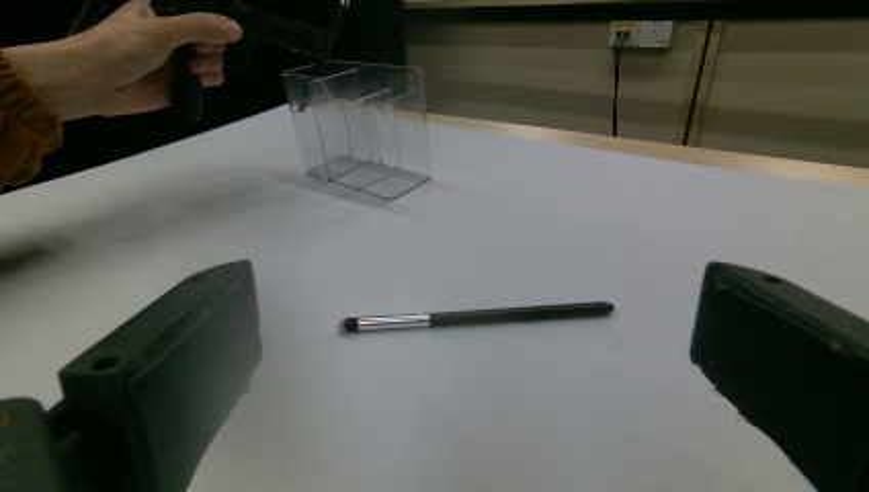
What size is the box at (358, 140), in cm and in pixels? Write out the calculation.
True size ≈ 12.6 cm
Endpoints: (352, 62), (363, 191)
Size in pixels = sqrt((363 - 352)^2 + (191 - 62)^2) = 129 px
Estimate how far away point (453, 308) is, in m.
0.261
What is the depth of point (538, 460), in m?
0.178
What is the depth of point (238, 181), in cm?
45.6
